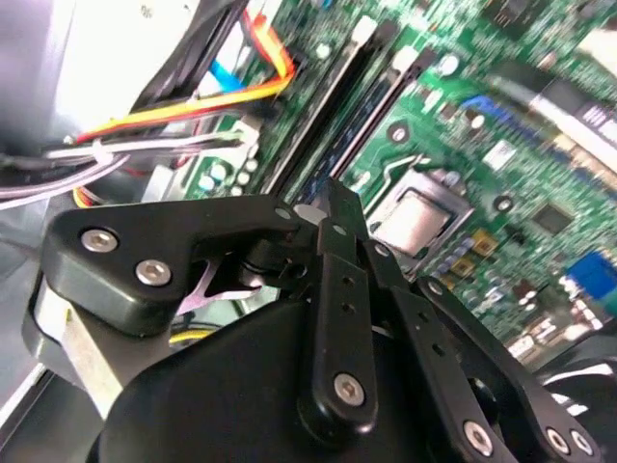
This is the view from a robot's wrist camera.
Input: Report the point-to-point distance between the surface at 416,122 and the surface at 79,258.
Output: The distance is about 17 centimeters.
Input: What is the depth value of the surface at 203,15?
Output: I'd estimate 11 centimeters.
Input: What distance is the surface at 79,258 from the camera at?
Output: Looks like 7 centimeters.
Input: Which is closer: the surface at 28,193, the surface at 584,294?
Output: Looks like the surface at 28,193.
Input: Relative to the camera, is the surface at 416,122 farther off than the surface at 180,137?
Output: Yes
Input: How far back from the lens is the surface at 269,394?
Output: Its depth is about 7 centimeters.
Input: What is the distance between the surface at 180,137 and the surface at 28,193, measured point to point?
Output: Roughly 6 centimeters in a straight line.
